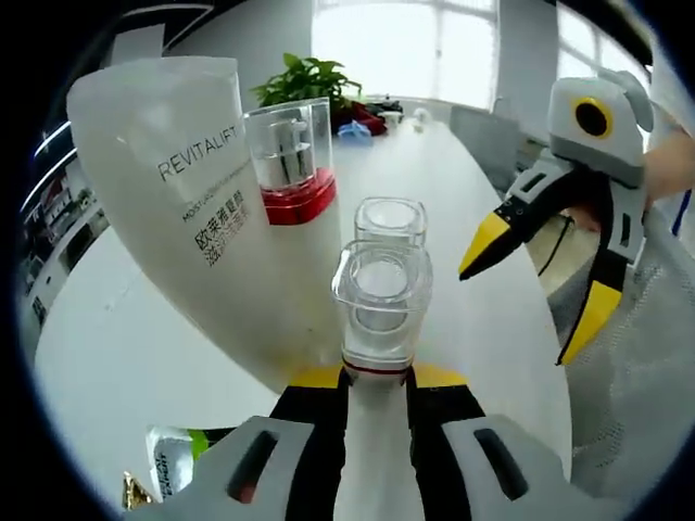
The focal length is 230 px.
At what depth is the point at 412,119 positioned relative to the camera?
1.238 meters

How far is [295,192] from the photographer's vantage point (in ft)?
0.279

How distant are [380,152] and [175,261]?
0.634 meters

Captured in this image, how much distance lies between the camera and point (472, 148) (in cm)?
115.3

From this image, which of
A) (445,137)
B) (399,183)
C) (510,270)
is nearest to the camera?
(510,270)

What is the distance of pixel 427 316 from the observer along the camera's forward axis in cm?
19.6

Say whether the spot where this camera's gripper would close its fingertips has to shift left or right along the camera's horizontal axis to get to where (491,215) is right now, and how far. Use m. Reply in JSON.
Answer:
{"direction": "right", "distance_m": 0.084}

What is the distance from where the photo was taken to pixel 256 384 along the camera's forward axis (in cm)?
14.5

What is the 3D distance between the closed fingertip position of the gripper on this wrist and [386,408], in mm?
52

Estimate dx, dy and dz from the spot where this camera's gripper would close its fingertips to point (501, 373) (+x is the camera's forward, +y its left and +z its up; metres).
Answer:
(0.027, -0.110, -0.037)

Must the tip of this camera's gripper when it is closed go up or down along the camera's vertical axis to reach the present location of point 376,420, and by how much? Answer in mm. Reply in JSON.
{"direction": "down", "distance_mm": 54}

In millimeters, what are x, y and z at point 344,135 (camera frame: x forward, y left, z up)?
(618, 77, 404)

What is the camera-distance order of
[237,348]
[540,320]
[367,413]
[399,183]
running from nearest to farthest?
[237,348]
[367,413]
[540,320]
[399,183]

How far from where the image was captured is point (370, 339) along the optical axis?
2.97 inches

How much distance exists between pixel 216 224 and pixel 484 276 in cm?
24.9

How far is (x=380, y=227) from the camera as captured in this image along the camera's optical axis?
0.082 m

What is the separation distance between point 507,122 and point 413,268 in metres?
1.476

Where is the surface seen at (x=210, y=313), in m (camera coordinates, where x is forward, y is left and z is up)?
(0.048, 0.041, -0.012)

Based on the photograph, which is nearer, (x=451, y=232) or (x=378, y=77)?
(x=451, y=232)

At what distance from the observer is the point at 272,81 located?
59.2cm

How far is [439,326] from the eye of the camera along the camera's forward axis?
189 millimetres

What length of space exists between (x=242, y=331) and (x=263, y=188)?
0.053 m

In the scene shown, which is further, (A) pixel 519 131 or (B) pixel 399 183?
(A) pixel 519 131

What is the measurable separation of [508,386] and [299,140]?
0.695ft

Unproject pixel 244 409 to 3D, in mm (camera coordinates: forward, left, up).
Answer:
(128, 93, -106)

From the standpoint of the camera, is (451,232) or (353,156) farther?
(353,156)
